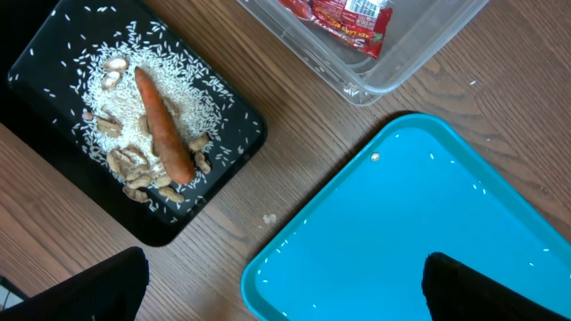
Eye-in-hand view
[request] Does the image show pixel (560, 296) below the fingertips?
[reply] yes
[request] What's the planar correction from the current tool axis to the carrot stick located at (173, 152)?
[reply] left: 11.7 centimeters, down: 5.1 centimeters
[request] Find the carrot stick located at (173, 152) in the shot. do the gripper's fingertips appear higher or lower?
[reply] lower
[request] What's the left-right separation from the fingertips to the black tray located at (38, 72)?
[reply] left: 27.3 centimeters
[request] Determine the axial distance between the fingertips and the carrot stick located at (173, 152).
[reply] 20.2 centimeters
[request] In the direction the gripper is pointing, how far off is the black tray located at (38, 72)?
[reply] 25.5 centimeters
